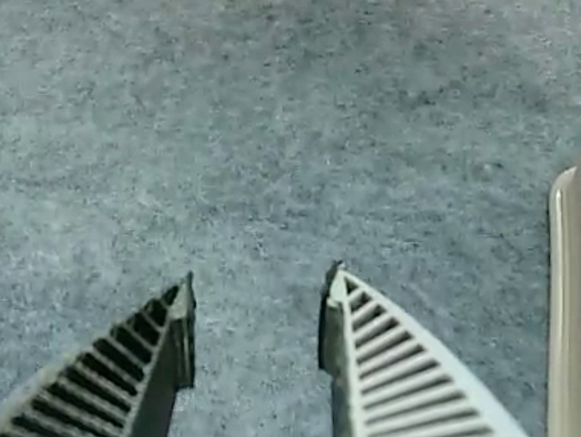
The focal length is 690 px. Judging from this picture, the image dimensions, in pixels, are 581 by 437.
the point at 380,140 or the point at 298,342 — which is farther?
the point at 380,140

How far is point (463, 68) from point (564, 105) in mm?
39

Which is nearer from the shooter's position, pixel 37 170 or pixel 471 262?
pixel 471 262

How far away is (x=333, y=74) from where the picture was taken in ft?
0.91

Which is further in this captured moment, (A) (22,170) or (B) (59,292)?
(A) (22,170)

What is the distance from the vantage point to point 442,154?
10.12 inches

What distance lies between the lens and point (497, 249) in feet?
0.78

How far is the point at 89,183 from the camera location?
0.25m

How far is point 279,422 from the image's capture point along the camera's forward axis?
0.21 m

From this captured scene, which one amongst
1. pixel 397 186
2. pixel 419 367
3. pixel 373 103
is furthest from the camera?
pixel 373 103

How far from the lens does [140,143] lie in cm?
26.1

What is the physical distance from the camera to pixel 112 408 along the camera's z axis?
0.10 m

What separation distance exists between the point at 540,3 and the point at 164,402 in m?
0.25

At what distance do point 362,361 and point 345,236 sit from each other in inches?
5.34

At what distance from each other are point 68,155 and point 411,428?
201 millimetres

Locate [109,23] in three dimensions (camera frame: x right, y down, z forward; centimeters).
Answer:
(-8.0, -8.6, 29.7)

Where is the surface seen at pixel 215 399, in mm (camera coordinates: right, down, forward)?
(-23, 54, 210)

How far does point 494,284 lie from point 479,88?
0.276 ft

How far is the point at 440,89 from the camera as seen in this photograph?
0.898 ft

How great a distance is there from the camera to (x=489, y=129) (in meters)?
0.26

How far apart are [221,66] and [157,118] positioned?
36mm

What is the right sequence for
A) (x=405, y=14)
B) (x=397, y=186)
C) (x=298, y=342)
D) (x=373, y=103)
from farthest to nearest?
(x=405, y=14)
(x=373, y=103)
(x=397, y=186)
(x=298, y=342)

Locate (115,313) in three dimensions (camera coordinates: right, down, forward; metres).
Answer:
(-0.057, 0.031, 0.224)
